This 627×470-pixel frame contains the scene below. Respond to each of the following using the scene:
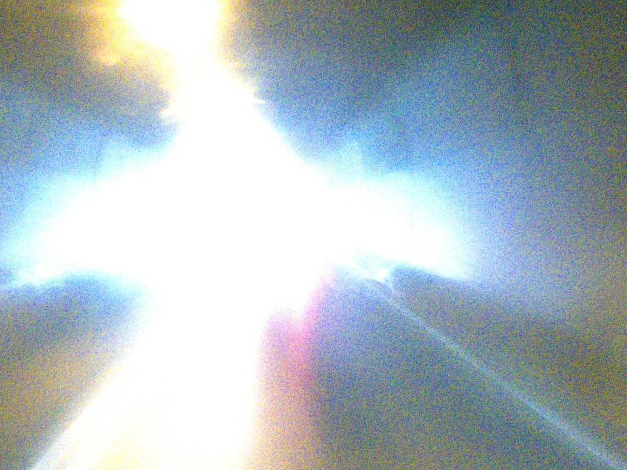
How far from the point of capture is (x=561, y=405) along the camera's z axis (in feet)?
21.5

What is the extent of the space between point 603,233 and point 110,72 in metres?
14.6

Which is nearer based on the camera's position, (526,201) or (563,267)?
(563,267)

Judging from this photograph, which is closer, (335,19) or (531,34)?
(531,34)

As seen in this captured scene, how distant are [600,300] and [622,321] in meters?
0.71

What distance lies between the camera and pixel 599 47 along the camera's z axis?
9.73m

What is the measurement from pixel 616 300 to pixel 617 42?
2.74 meters

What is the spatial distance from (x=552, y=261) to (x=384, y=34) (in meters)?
7.58

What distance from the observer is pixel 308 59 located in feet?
69.5

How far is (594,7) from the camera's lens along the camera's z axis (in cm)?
960

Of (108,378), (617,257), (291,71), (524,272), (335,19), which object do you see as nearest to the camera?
(108,378)

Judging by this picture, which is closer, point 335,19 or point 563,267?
point 563,267

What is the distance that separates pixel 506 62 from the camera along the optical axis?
1283 cm

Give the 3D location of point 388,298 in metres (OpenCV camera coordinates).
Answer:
(1.35, 1.09, 15.33)

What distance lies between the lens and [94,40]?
1734cm

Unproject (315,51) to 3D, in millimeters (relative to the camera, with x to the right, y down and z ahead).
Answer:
(57, -4432, 21104)

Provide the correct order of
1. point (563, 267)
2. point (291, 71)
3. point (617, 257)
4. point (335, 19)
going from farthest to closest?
point (291, 71), point (335, 19), point (563, 267), point (617, 257)

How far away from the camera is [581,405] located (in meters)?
6.87

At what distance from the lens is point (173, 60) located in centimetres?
2101

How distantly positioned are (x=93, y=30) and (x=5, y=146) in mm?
5121

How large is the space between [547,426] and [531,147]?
7.07 meters

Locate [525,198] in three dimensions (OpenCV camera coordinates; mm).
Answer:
(3229, -531, 12861)

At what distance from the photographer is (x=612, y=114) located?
9741mm
